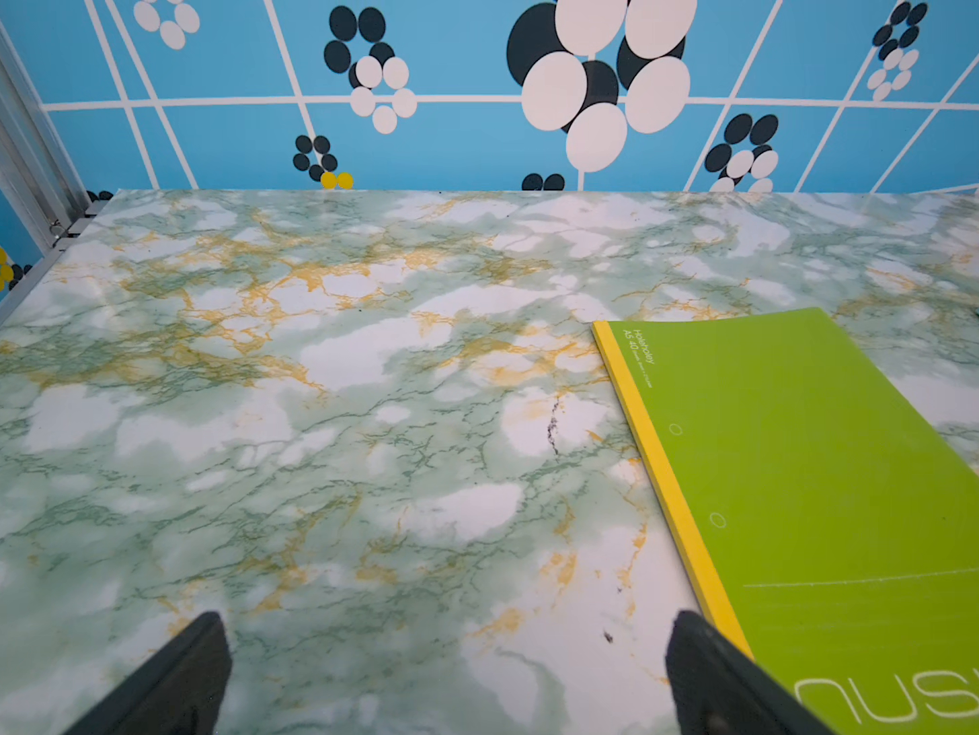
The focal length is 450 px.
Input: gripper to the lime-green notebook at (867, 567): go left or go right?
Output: right
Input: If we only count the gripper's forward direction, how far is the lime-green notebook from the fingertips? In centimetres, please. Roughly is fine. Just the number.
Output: 8
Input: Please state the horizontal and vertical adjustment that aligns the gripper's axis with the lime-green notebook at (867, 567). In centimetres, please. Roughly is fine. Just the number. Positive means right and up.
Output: (18, -7)
